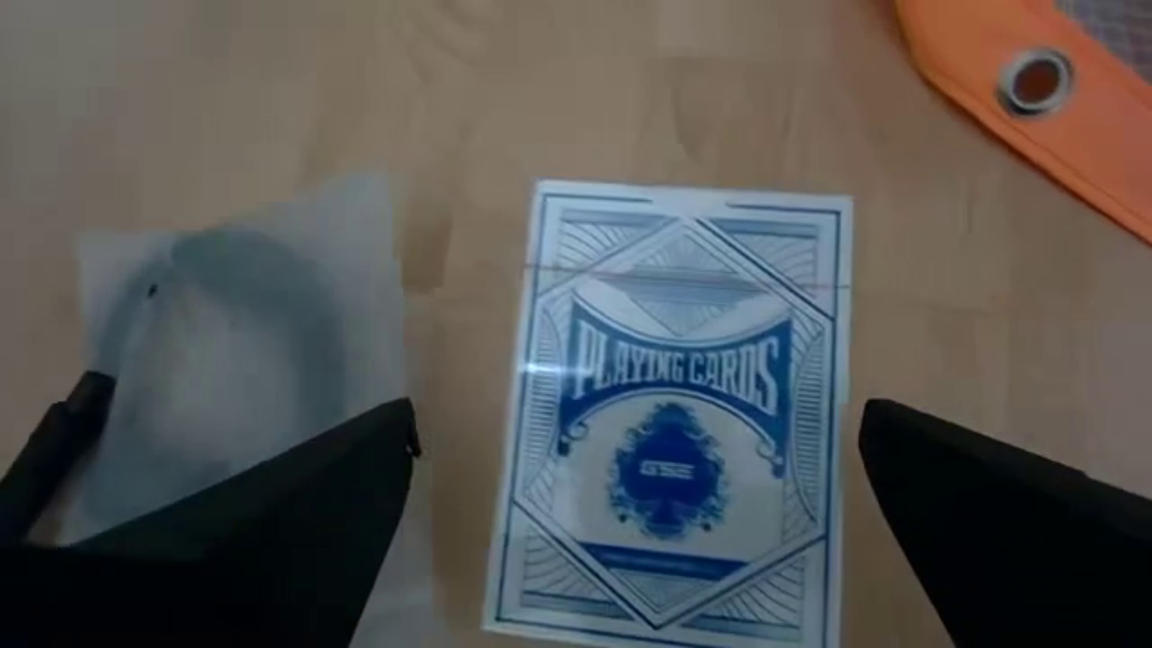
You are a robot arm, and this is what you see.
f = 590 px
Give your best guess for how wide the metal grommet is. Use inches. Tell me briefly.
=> My estimate is 0.6 in.
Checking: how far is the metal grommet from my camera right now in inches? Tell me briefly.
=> Around 5.3 in.
